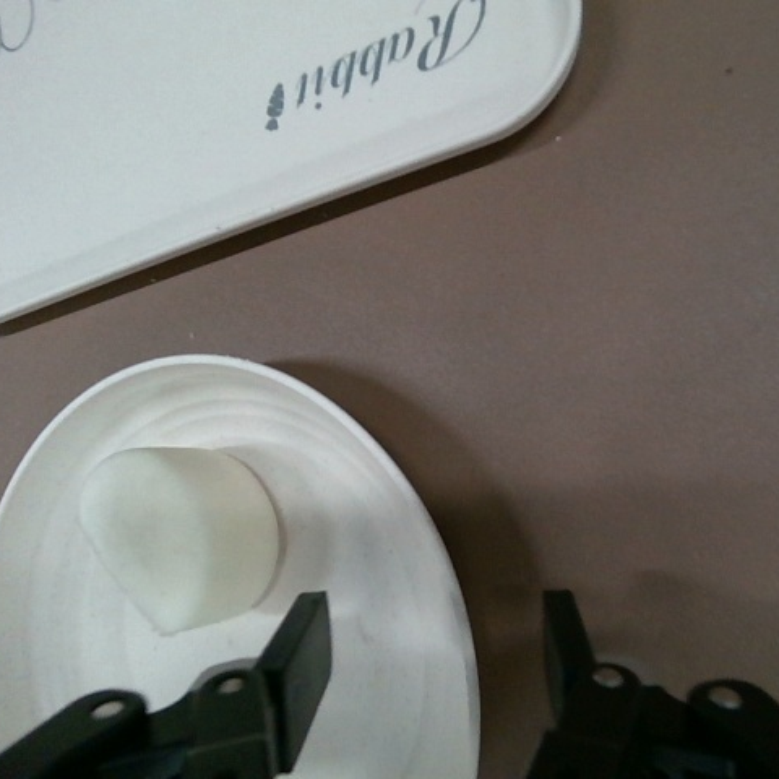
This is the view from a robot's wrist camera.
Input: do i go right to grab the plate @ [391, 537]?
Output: no
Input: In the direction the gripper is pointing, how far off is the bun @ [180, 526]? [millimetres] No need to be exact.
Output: 12 millimetres
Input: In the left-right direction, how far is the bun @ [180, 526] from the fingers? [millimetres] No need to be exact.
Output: left: 70 millimetres
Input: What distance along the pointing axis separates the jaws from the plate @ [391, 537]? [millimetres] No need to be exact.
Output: 26 millimetres
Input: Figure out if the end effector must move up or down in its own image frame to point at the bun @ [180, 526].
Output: up
